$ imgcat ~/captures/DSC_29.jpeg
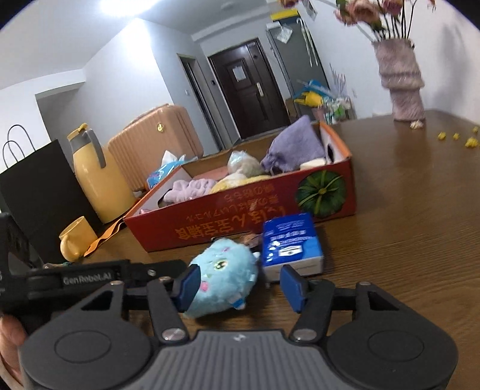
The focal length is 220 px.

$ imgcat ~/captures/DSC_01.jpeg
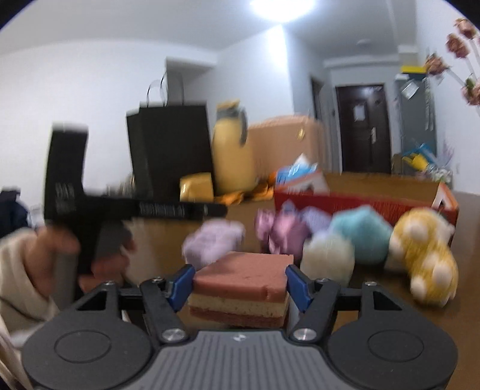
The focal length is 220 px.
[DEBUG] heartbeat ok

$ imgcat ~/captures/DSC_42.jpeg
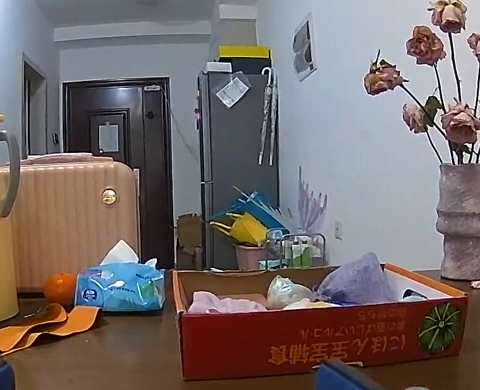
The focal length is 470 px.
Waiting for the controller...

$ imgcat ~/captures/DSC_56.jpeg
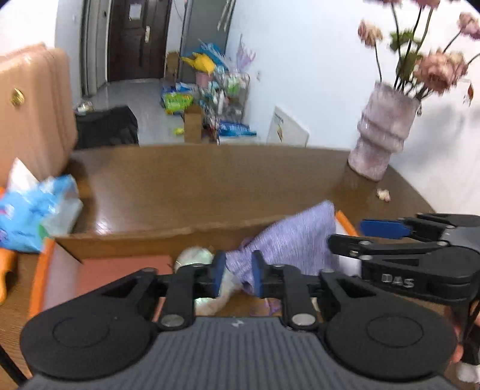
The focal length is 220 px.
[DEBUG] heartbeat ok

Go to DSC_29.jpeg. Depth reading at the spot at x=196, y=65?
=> ~3.5 m
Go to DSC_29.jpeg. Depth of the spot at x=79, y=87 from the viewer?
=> ~2.5 m
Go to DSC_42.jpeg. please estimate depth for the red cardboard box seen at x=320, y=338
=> ~0.5 m
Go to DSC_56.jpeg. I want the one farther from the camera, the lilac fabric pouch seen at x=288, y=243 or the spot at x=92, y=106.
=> the spot at x=92, y=106
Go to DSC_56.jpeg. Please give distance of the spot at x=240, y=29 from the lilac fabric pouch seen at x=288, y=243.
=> ~2.4 m
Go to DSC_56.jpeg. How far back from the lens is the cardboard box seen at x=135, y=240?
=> ~0.2 m
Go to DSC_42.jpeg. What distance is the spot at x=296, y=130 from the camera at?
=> ~3.0 m
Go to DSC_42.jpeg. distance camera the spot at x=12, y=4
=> ~3.1 m
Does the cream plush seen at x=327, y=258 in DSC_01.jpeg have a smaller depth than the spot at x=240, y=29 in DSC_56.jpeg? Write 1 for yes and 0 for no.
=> 1
